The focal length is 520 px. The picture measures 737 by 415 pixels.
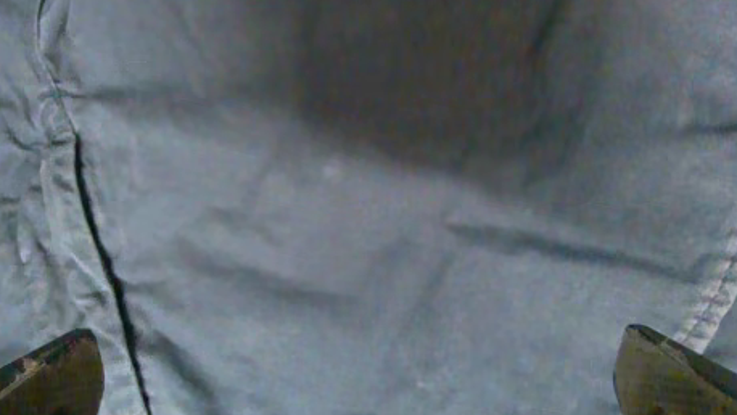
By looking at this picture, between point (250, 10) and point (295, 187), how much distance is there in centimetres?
7.3

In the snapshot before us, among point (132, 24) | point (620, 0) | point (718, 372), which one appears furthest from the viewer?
point (132, 24)

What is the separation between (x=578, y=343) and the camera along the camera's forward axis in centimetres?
20.3

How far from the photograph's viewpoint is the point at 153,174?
212 millimetres

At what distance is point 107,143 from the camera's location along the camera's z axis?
0.699 ft

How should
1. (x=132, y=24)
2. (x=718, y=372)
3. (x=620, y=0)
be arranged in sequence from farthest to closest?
(x=132, y=24) → (x=620, y=0) → (x=718, y=372)

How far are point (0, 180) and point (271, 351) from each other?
5.40 inches

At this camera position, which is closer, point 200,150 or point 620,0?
point 620,0

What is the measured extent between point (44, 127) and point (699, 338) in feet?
0.877

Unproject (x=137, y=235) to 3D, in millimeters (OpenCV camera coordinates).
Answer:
(-96, 12, 215)

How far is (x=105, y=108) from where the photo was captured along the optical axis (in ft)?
0.695

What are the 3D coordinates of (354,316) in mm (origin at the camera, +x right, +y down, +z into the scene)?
(-6, 43, 211)

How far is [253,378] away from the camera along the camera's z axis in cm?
21.6

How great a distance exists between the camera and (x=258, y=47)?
8.09 inches

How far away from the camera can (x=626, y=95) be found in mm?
194

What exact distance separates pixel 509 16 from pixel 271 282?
0.139m

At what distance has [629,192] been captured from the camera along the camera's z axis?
19.8 centimetres

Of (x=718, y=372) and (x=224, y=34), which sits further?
(x=224, y=34)

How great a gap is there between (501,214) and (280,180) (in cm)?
8.8

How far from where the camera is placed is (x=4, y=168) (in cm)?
21.7

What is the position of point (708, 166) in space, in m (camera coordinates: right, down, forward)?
(0.119, -0.015, 0.184)

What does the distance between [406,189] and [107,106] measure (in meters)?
0.129

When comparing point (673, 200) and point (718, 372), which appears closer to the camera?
point (718, 372)
